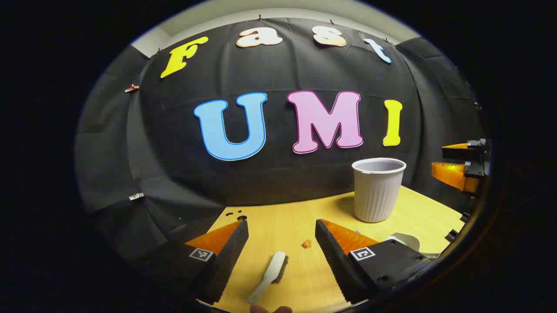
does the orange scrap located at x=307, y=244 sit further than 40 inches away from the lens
no

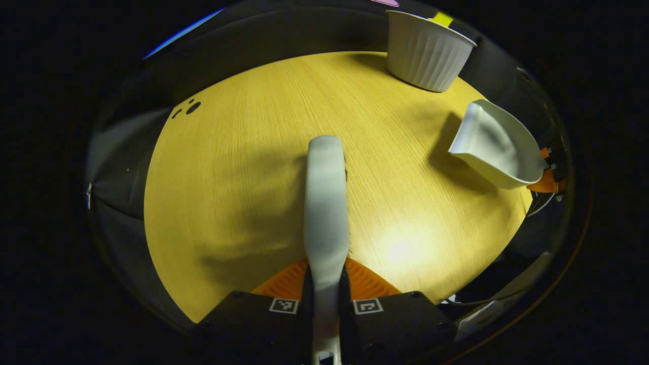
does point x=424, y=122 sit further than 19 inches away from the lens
no

